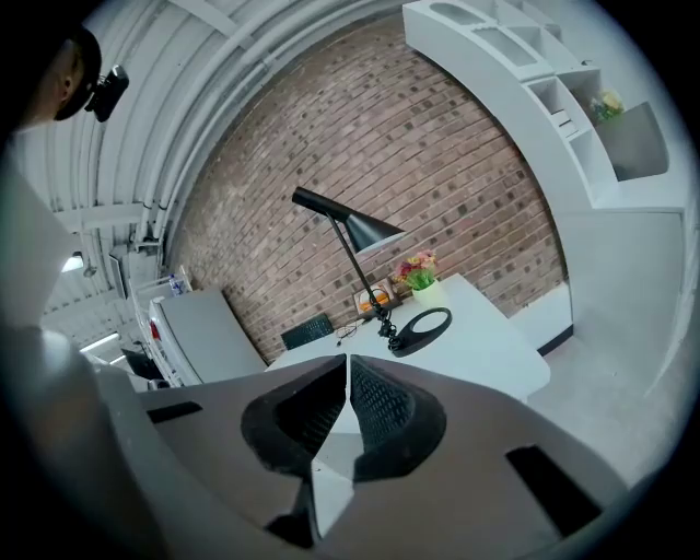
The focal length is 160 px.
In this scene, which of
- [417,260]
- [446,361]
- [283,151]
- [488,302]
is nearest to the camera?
[446,361]

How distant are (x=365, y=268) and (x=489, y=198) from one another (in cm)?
68.5

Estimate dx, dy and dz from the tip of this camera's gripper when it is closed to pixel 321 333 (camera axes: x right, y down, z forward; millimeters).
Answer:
(-174, 281, 852)

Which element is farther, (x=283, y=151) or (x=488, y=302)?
(x=283, y=151)

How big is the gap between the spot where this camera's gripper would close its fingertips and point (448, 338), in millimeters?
366

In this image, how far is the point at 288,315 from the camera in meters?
1.067

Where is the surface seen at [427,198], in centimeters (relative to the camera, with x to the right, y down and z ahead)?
(34.4, -35.9, 67.0)

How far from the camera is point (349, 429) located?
27.4 centimetres

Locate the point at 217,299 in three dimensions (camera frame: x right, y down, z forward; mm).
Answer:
(-1082, 174, 1117)

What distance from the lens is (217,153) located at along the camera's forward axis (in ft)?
3.119

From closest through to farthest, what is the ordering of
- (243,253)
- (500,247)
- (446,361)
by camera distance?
(446,361) → (500,247) → (243,253)

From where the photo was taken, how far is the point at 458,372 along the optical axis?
0.843ft

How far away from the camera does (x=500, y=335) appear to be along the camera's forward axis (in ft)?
0.851

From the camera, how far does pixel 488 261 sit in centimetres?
64.6

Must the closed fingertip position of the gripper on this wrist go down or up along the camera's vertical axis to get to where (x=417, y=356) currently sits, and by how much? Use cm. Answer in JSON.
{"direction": "down", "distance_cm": 14.3}

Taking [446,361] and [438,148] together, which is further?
[438,148]

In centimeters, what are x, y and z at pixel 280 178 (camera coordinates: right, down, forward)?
(-41.7, -58.4, 84.9)

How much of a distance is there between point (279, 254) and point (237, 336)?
0.782 metres

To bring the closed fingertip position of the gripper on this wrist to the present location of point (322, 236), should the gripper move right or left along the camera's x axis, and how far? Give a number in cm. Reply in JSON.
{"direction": "left", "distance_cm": 14.8}

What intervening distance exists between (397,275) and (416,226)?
304 mm

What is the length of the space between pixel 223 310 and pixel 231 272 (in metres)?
0.308

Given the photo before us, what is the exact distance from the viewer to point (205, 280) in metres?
1.325

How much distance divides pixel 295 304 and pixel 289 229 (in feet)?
1.542

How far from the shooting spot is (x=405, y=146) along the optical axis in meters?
0.633

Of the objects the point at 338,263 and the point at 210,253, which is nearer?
the point at 338,263

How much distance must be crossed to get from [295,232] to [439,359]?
89.0cm

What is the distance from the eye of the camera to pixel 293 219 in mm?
885
